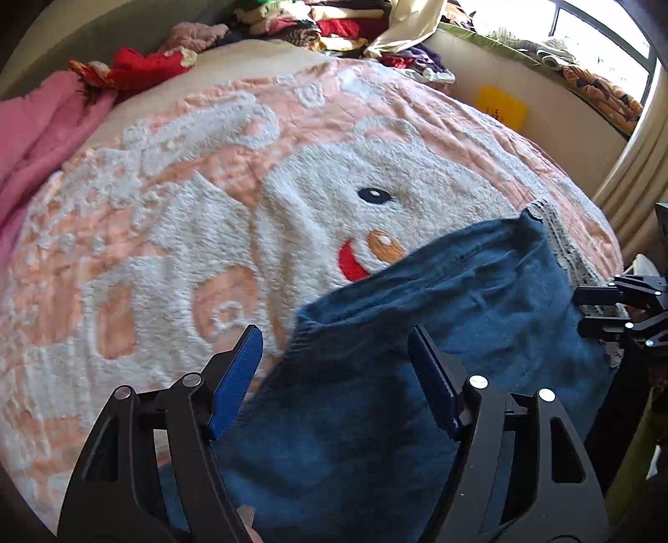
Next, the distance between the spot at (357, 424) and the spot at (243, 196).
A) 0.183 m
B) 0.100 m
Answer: A)
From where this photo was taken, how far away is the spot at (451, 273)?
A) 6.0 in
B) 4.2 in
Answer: A)
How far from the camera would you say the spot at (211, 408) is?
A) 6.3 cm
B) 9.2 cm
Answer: A)
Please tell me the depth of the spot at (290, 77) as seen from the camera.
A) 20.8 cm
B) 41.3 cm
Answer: B)
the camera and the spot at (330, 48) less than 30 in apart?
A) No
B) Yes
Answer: A)
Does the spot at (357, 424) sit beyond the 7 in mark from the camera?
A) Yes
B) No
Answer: B)
